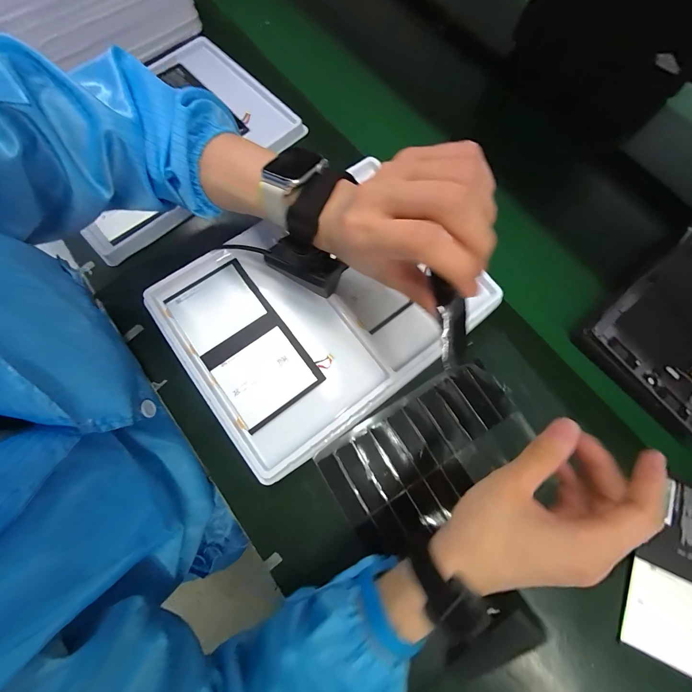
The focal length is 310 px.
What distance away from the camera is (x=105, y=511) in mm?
219

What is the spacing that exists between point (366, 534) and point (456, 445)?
13.0cm

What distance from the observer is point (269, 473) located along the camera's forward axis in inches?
11.19

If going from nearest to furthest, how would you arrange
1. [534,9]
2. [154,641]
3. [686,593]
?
[154,641]
[686,593]
[534,9]

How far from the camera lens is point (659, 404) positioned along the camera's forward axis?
33.5cm

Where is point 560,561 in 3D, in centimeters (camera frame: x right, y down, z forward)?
(12.6, 12.6, 17.9)

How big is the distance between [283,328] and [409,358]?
0.137m

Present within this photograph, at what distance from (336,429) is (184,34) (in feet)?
2.028

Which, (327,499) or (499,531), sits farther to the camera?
(327,499)

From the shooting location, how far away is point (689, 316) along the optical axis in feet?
1.203

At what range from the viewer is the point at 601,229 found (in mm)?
459

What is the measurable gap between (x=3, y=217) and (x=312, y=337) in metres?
0.253

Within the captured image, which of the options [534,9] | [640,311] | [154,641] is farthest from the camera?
[534,9]

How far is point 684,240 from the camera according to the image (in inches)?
15.73

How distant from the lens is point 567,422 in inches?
8.23

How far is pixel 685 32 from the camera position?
0.397m

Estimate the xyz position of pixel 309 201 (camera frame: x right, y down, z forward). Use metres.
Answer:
(-0.029, -0.113, 0.239)

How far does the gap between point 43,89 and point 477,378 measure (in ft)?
1.486

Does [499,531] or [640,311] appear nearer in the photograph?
[499,531]

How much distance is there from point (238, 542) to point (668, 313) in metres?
0.600

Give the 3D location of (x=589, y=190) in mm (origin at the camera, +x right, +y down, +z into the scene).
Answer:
(373, -238, 468)

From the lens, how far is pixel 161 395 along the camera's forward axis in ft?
1.115

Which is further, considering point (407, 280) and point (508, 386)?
point (508, 386)
